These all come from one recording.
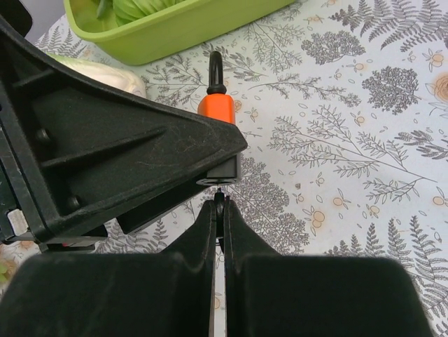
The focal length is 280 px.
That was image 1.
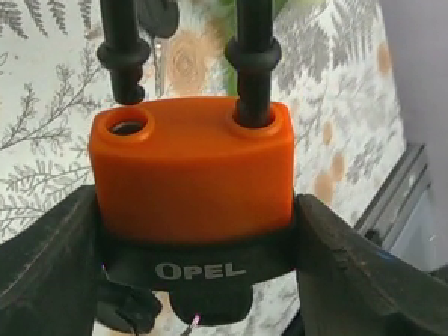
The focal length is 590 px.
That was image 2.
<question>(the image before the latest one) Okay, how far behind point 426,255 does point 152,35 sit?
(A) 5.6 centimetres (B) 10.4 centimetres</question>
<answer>B</answer>
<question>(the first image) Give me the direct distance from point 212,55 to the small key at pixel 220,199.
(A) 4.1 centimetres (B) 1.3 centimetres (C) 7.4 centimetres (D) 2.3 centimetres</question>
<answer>C</answer>
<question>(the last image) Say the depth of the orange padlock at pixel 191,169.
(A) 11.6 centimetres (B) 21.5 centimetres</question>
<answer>A</answer>
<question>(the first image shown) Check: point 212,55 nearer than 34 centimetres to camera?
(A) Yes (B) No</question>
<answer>A</answer>
